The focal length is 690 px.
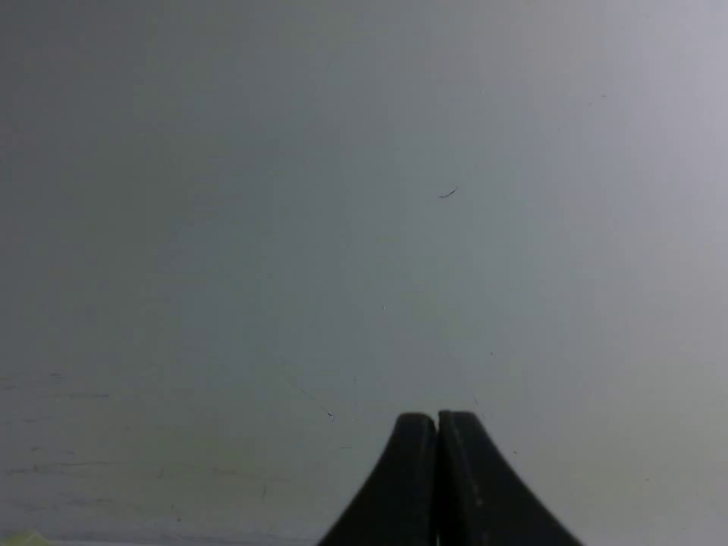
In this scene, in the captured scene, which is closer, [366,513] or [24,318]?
[366,513]

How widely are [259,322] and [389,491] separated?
823 mm

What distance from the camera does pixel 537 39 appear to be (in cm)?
74.8

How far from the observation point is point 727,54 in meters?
0.705

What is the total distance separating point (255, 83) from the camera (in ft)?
2.720

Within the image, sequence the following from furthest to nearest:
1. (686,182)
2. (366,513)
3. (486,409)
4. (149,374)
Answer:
(149,374) > (486,409) > (686,182) > (366,513)

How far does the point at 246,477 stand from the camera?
0.942 metres

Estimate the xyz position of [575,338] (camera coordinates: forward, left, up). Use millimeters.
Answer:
(785, -246, -76)

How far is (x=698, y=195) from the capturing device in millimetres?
729

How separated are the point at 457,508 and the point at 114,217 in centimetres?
89.1

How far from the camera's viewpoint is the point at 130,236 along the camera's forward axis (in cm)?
91.2

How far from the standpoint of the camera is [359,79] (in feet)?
2.628

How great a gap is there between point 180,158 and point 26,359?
368 mm

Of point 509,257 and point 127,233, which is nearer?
point 509,257

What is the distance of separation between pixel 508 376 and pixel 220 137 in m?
0.453

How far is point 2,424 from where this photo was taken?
3.326 feet

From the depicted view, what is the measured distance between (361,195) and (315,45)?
0.584 feet

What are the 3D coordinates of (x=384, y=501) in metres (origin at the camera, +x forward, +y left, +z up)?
(0.085, -0.003, -0.028)

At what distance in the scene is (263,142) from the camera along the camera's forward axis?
84.4cm

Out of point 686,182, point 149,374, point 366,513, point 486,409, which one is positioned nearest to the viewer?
point 366,513

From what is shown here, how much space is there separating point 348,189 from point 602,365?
14.34 inches

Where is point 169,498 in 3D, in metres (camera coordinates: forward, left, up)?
(0.978, 0.269, -0.314)

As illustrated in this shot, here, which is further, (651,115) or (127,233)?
(127,233)
